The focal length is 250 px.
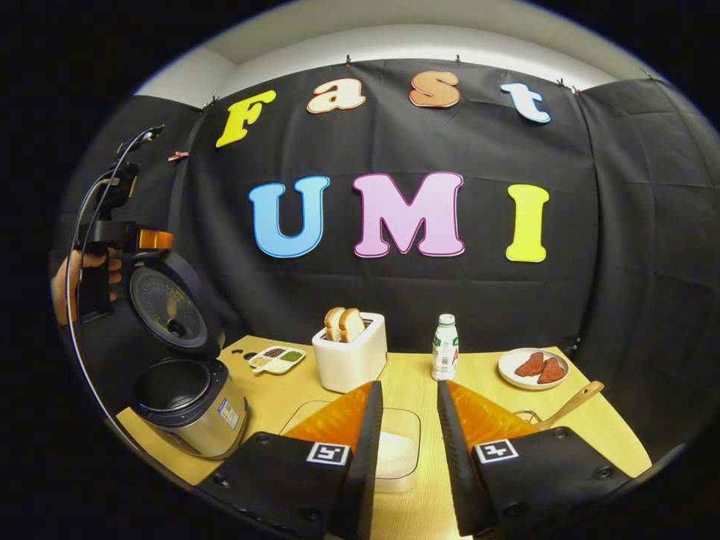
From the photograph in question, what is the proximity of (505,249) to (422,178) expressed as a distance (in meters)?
0.401

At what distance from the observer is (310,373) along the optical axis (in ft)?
2.047

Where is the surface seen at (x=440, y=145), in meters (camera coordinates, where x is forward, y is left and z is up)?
(0.713, -0.261, 0.505)

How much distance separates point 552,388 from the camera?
37.9 centimetres

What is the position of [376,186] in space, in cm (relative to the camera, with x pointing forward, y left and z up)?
(77.4, -4.8, 32.2)

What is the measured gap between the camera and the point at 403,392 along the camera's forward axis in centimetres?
52.1

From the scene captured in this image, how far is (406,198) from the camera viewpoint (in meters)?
0.762

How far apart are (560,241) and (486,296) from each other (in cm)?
39.2

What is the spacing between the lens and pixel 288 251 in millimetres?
856

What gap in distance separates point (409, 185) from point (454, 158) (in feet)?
0.654

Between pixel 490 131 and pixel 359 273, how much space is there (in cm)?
78.6

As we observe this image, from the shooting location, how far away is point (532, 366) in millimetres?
483

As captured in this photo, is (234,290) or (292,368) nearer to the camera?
(292,368)

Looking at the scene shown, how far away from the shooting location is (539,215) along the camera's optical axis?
669 millimetres

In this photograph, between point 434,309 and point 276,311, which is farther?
point 276,311

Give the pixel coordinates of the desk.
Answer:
(601, 427)

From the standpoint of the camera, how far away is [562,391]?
352 millimetres
